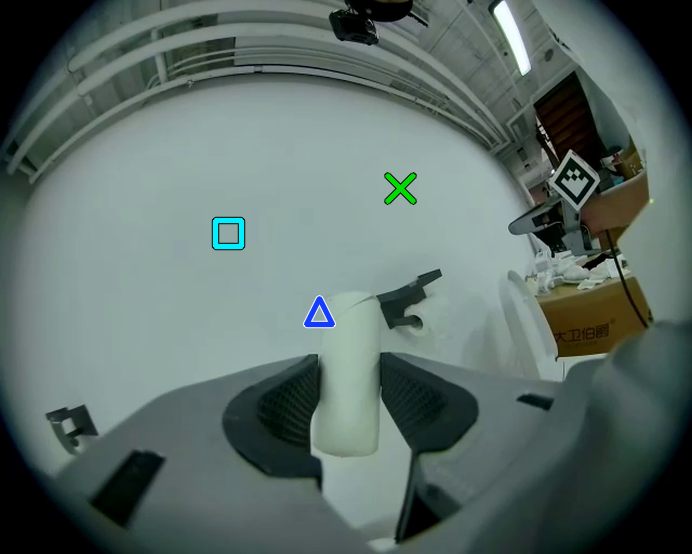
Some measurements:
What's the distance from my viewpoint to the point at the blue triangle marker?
roughly 363 mm
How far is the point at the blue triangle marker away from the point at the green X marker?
roughly 554 mm
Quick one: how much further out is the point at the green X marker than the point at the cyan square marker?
roughly 254 mm
